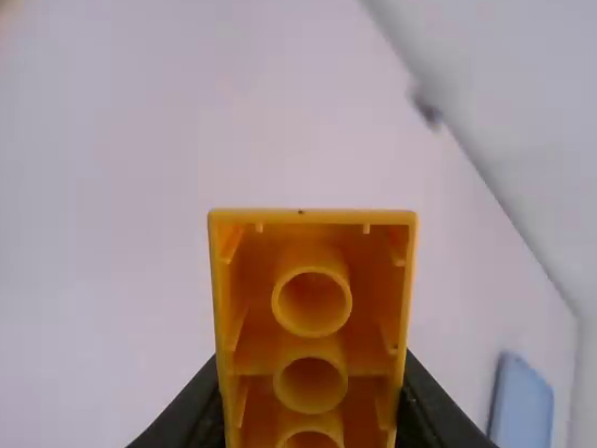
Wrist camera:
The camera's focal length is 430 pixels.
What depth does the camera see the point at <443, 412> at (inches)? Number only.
2.5

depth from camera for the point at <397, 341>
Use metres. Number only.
0.072

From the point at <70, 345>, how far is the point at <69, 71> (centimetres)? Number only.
15.8

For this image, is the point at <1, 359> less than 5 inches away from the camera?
no

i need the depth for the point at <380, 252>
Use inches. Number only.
2.9

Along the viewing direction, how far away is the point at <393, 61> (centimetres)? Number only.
49.7

